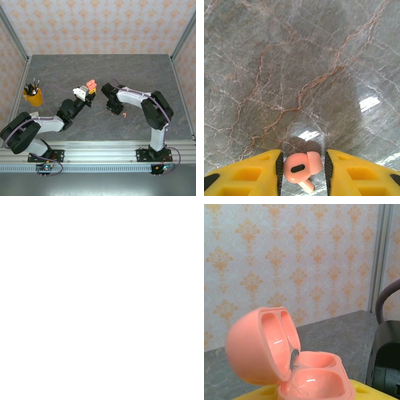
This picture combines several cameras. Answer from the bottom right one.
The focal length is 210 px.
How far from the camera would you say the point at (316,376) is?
Looks like 6.7 centimeters.
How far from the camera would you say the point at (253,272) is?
Looks like 55.3 centimeters.
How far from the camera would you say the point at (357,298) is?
Looks like 80.7 centimeters.
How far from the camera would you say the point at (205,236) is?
Looks like 47.4 centimeters.
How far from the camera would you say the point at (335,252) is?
Looks like 68.8 centimeters.
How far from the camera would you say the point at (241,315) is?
Looks like 56.3 centimeters.
